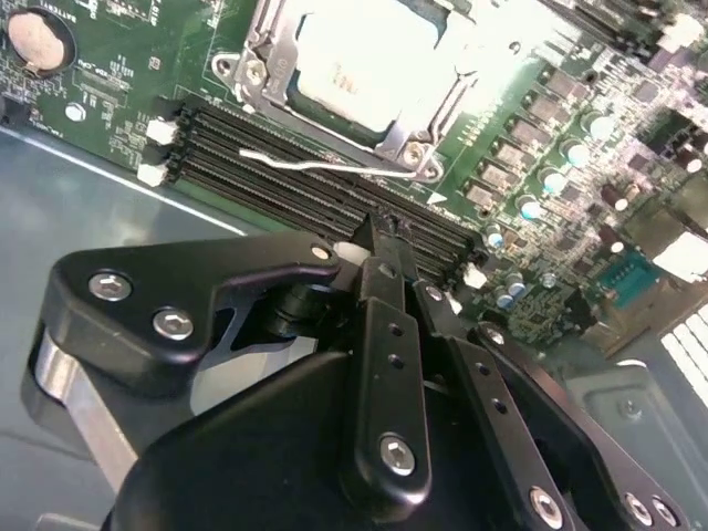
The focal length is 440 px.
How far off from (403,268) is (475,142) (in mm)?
80

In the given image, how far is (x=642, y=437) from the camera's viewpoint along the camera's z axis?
0.16 meters

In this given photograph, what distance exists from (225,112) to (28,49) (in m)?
0.07

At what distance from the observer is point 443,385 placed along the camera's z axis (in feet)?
0.31

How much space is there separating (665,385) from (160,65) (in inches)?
9.43

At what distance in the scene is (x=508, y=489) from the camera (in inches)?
2.56

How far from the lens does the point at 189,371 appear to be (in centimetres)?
6.8

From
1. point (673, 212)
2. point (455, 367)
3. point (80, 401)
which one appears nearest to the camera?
point (80, 401)

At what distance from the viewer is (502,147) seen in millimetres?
174

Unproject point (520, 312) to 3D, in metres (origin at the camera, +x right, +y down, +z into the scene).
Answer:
(0.089, 0.026, 0.232)

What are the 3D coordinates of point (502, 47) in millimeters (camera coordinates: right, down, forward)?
(55, -78, 158)

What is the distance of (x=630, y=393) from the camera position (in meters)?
0.17

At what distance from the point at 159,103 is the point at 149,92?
19 millimetres

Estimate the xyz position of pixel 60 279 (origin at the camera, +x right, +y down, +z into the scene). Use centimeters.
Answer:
(-4.4, 0.2, 6.6)

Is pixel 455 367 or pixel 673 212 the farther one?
pixel 673 212

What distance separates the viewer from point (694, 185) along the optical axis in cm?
17.9

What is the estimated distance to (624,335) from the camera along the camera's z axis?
0.664ft

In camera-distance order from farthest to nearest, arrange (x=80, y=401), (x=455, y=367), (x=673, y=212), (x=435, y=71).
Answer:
(x=673, y=212) > (x=435, y=71) > (x=455, y=367) > (x=80, y=401)

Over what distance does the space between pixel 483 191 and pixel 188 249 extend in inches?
5.31

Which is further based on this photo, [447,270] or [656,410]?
[447,270]

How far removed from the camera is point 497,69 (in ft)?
0.53

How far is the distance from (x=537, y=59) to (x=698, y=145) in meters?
0.07
